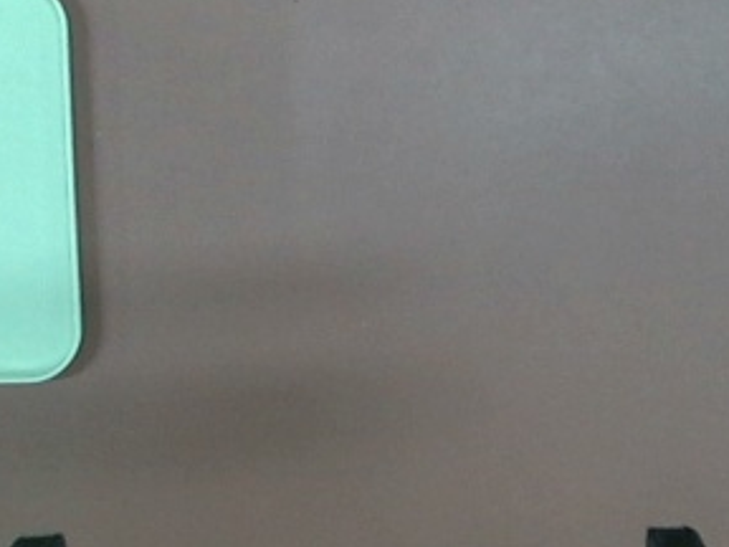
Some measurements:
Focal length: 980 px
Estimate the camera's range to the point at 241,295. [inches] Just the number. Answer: 25.8
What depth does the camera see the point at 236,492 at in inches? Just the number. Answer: 26.6
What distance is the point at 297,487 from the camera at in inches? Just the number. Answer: 26.5
